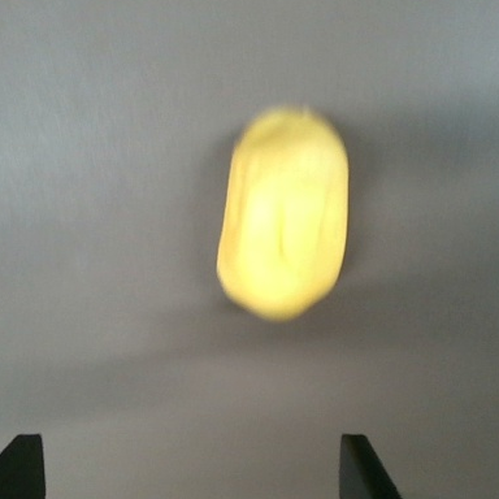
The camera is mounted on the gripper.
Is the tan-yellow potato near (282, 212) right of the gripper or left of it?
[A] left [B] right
[B] right

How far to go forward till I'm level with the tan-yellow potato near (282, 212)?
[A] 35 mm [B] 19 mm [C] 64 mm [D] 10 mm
[C] 64 mm

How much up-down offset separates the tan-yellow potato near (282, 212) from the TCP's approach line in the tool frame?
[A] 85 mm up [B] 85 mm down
[A] 85 mm up

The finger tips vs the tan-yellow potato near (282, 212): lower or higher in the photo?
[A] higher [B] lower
[B] lower

